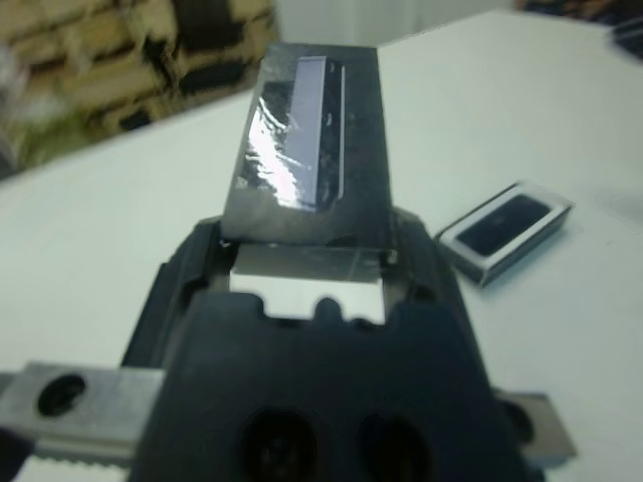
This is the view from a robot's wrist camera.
Question: Guess how far pixel x=629, y=177 is from the lens. I need it in centimetres. Format: JSON
Answer: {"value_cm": 27.6}

Question: Pixel x=140, y=214 further away than pixel x=121, y=113? Format: JSON
Answer: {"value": false}

Question: Please report the distance between the lens and pixel x=248, y=192. I need it in centimetres. Format: JSON
Answer: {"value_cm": 9.8}

